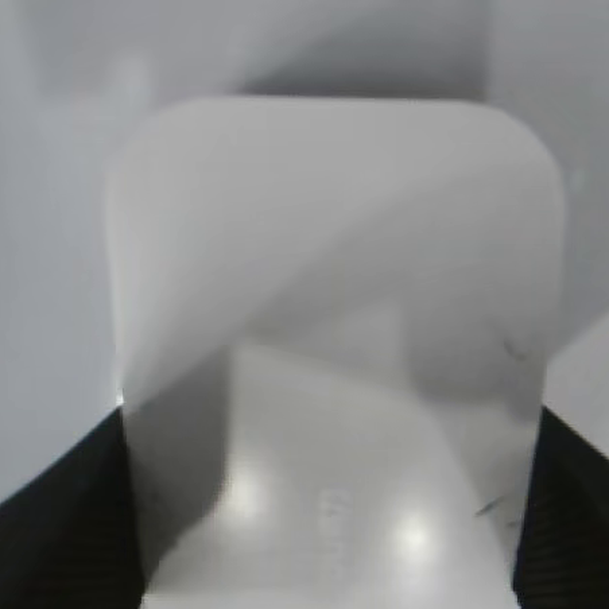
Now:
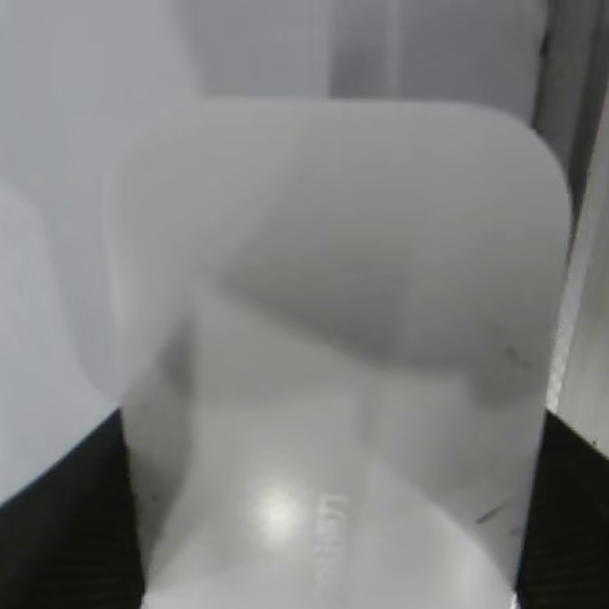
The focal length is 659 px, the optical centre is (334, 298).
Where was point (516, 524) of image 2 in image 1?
moved
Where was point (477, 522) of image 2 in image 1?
moved
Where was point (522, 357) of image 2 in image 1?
moved
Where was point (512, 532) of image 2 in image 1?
moved
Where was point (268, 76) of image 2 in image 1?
out of view
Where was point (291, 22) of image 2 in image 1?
out of view
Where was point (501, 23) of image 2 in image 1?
out of view
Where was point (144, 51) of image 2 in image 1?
out of view
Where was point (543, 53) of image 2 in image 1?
out of view
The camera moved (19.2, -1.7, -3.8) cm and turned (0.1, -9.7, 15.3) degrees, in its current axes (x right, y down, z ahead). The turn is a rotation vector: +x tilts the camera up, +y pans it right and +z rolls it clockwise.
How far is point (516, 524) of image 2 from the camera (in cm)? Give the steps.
Same point in image 1: it moved, so can't triangulate
Estimated depth ≈ 10.2 cm
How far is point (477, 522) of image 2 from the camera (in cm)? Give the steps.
Same point in image 1: it moved, so can't triangulate
Estimated depth ≈ 10.1 cm
